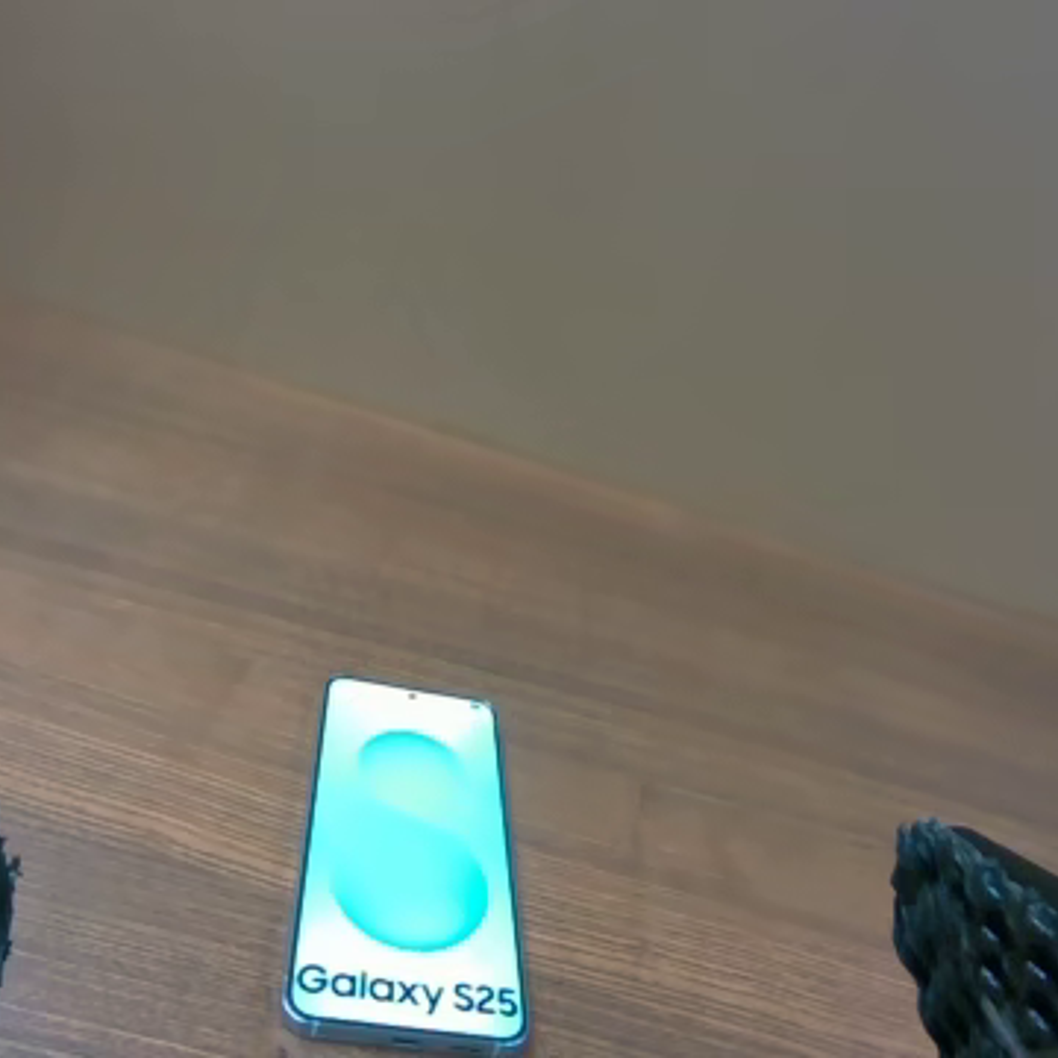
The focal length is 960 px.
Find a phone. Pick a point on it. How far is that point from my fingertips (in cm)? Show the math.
Where the fingertips would meet: pixel (462, 869), depth ≈ 9.5 cm
Phone: pixel (407, 924), depth ≈ 29.2 cm
Ahead = object depth - fingertip depth = 29.2 - 9.5 = 19.7 cm
Right of the fingertips ≈ -1.9 cm
Down from the fingertips ≈ 8.7 cm
Total distance = √(ahead² + right² + down²) = √(19.7² + (-1.9)² + 8.7²) = 21.6 cm
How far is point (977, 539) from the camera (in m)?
0.621
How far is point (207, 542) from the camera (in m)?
0.449
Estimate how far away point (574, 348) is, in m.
0.595
